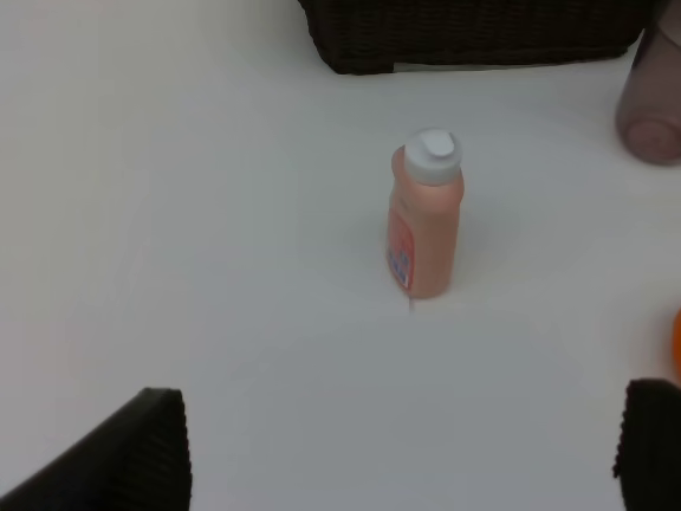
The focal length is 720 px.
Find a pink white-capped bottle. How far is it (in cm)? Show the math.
Position in the image: (426, 228)
Endpoints: (389, 211), (458, 216)
Apparent span = sqrt((458 - 389)^2 + (216 - 211)^2) = 69 px
Actual span: about 3.8 cm
Distance from the camera = focal length * actual span / apparent span = 720 * 3.8 / 69 = 39.7 cm
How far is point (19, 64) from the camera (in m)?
0.53
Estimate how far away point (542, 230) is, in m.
0.45
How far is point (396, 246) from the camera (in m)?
0.40
